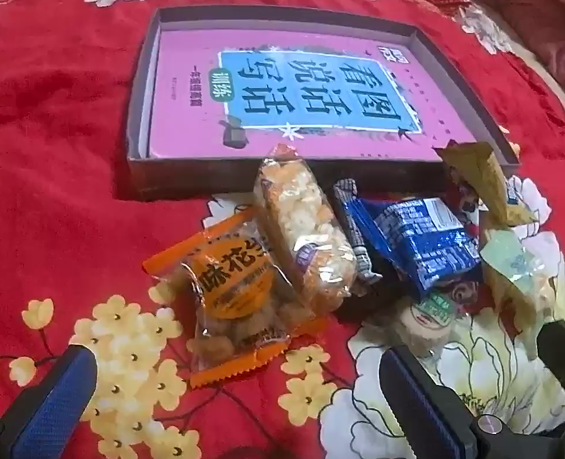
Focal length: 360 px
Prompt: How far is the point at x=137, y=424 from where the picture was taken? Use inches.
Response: 5.4 inches.

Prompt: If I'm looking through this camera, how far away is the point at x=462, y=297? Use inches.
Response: 8.4 inches.

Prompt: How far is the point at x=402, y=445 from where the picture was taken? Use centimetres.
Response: 16.1 centimetres.

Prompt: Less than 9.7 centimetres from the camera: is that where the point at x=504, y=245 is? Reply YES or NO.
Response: NO.

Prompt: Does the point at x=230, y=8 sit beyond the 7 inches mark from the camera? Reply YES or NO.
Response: YES.

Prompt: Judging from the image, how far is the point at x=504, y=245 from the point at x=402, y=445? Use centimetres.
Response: 14.4 centimetres.

